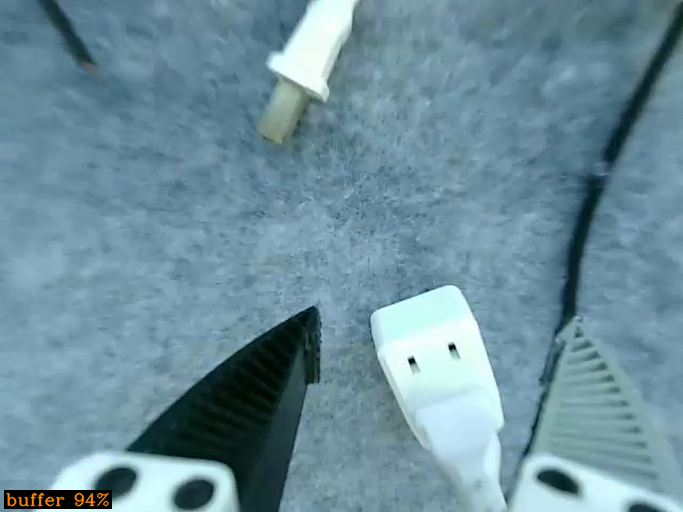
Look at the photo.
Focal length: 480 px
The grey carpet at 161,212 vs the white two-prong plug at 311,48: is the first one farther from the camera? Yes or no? yes
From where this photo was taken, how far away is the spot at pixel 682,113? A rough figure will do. 13 cm
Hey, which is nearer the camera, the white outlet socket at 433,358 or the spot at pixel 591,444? the spot at pixel 591,444
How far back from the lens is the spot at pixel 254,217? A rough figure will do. 14 cm
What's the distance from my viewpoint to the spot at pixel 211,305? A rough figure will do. 15 cm
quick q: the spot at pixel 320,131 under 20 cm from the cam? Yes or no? yes
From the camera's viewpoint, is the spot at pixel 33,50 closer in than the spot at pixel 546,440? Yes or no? no
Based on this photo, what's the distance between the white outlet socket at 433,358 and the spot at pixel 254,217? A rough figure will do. 6 cm
